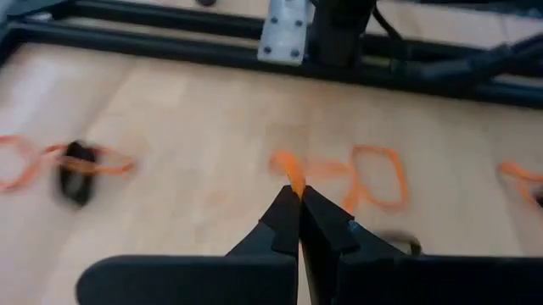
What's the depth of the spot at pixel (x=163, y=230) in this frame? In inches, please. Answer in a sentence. The spot at pixel (x=163, y=230) appears at a camera distance of 8.9in.
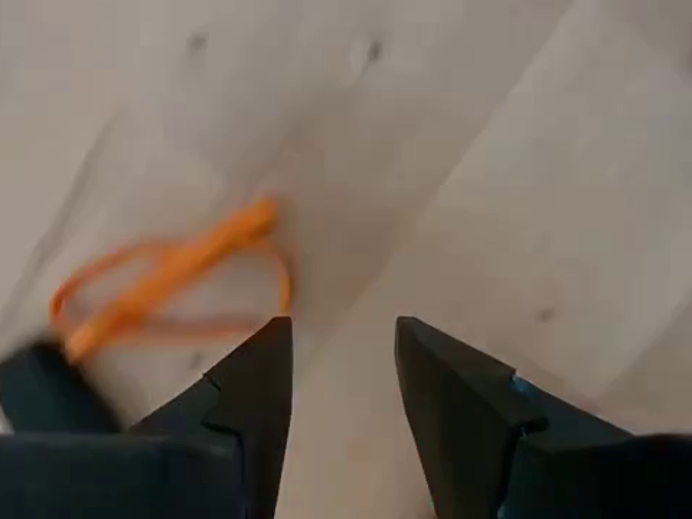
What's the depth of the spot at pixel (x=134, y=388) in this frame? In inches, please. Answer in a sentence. The spot at pixel (x=134, y=388) appears at a camera distance of 5.9in.
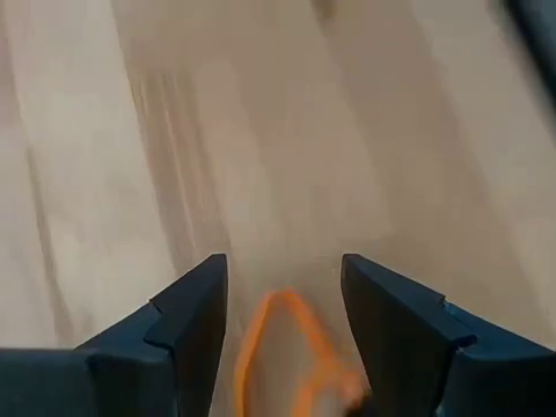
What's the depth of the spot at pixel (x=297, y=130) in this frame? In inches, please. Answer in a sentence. The spot at pixel (x=297, y=130) appears at a camera distance of 6.7in.
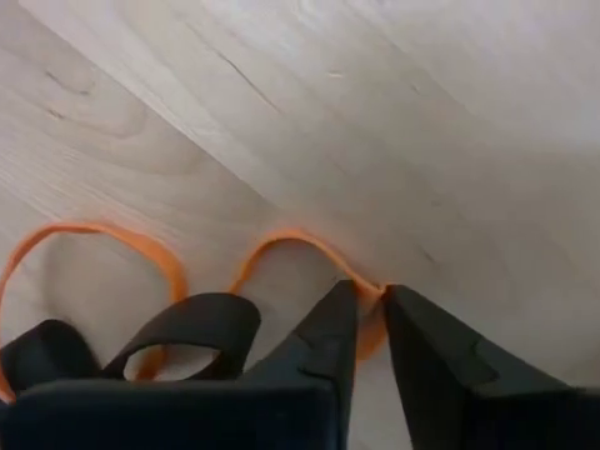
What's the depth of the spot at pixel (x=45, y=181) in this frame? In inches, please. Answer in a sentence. The spot at pixel (x=45, y=181) appears at a camera distance of 4.6in.
